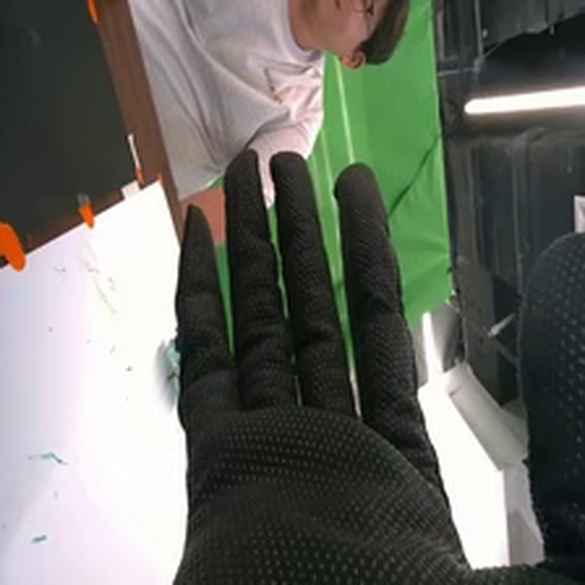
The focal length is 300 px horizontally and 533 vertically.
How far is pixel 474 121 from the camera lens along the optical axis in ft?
7.285

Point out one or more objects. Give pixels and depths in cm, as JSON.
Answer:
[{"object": "black mat", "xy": [50, 118], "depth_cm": 23.4}]

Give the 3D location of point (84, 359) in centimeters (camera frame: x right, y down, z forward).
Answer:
(-15.9, 2.9, 22.1)

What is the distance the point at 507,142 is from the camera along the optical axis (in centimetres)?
192.7

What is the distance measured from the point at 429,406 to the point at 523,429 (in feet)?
2.547

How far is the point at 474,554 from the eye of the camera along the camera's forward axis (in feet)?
8.544

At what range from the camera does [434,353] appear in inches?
119.40

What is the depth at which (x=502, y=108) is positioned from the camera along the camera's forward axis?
1856 millimetres

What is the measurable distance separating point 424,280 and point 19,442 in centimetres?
160.7

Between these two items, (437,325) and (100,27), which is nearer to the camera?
(100,27)

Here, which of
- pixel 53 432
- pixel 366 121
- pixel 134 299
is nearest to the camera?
pixel 53 432

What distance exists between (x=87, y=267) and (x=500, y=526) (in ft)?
10.708

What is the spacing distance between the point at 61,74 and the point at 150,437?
0.199 m

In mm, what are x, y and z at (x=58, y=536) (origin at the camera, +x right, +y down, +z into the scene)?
(-138, 81, 171)

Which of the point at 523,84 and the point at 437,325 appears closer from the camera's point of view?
the point at 523,84

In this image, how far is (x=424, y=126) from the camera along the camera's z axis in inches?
53.98

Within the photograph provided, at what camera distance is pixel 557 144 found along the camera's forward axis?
167.5 cm

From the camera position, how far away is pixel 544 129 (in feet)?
5.821
